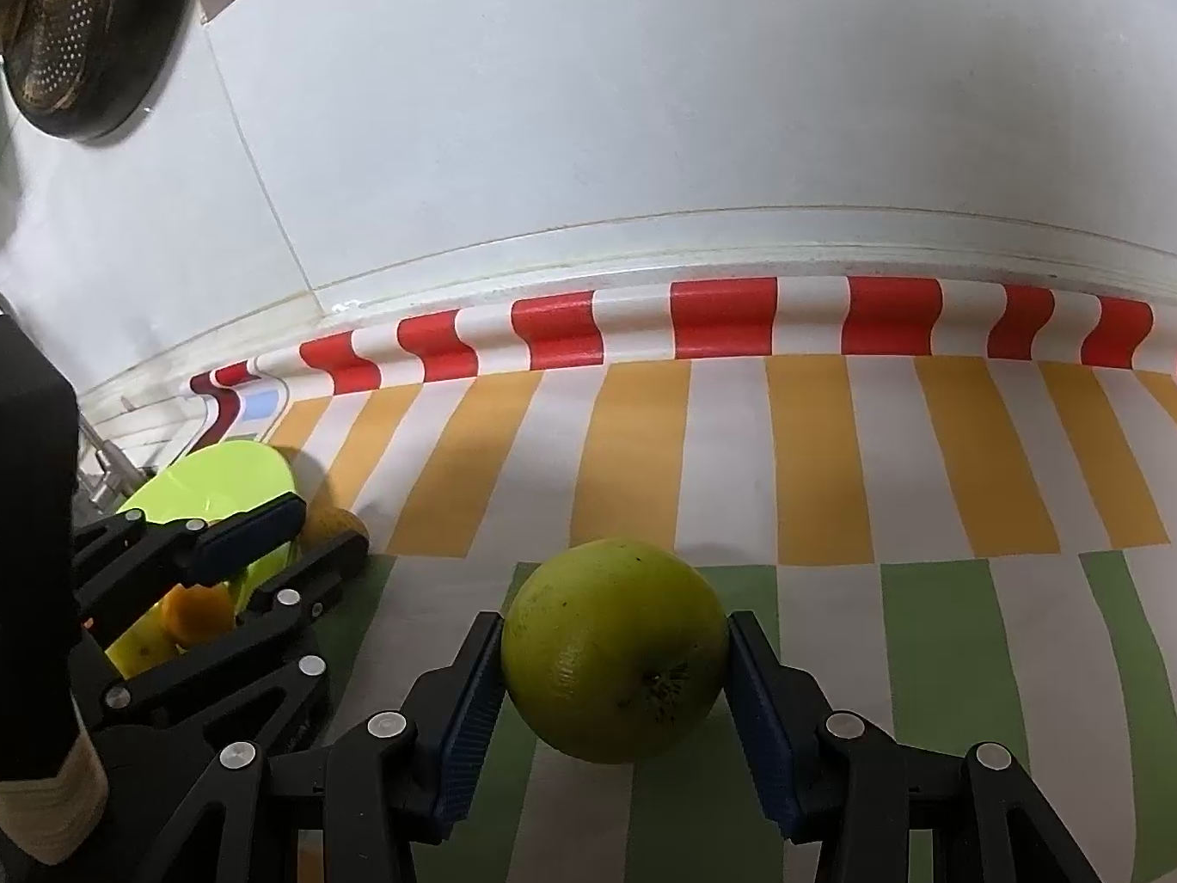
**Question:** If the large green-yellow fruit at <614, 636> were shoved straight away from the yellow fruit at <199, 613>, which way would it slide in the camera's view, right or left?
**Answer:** Right.

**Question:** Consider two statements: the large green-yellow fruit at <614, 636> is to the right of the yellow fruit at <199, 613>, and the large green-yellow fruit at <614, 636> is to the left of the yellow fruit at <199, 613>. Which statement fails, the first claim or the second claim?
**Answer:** The second claim.

